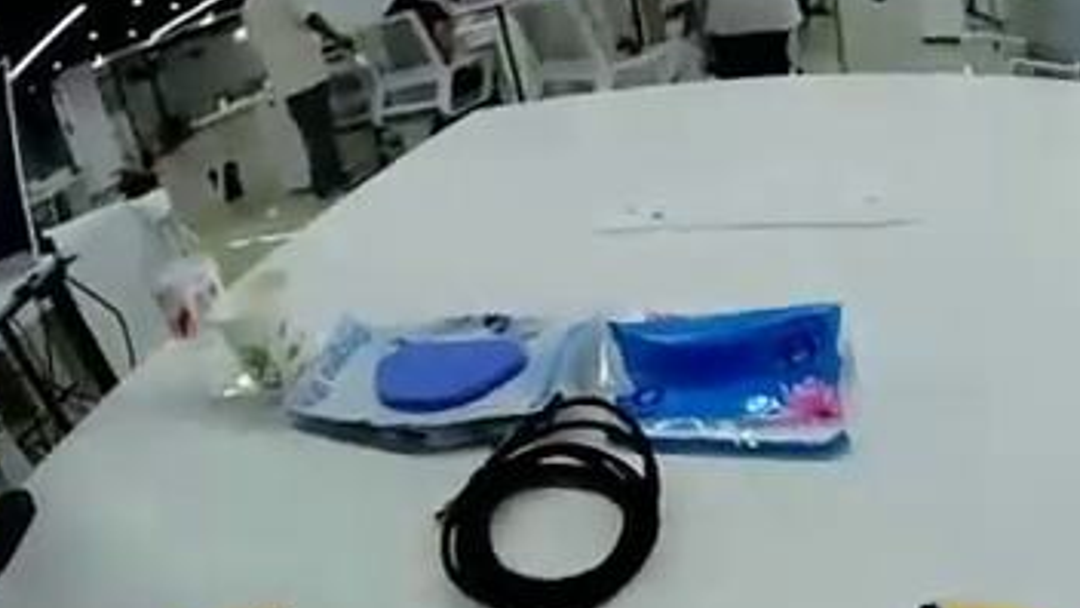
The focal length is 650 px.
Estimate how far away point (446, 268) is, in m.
0.593
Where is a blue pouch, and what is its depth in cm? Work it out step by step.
Position in the image: (731, 376)
Edge pixels: (621, 379), (848, 379)
Size in pixels = 848 - 621 = 227 px
Physical size ≈ 12.7 cm
Distance = focal length * physical size / size in pixels = 650 * 12.7 / 227 = 36.4 cm
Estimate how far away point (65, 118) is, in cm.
402.0
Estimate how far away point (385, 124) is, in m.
3.080
